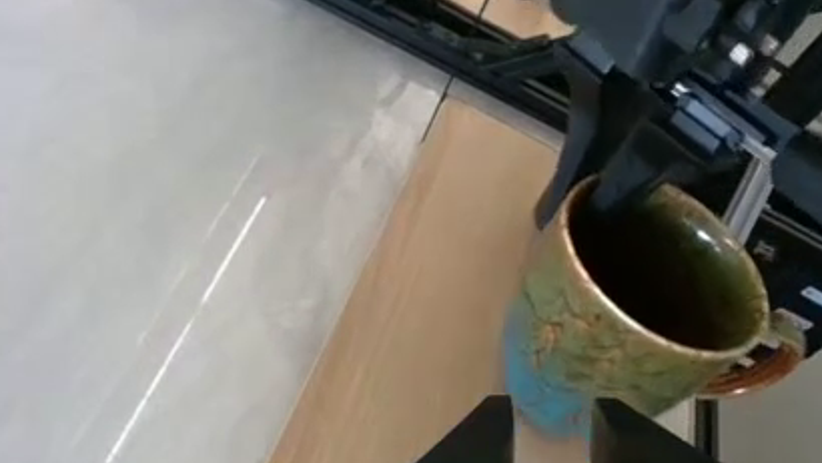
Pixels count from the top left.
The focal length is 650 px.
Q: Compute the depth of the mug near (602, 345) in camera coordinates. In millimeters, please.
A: 269 millimeters
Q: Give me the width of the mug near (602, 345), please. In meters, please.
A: 0.12 meters
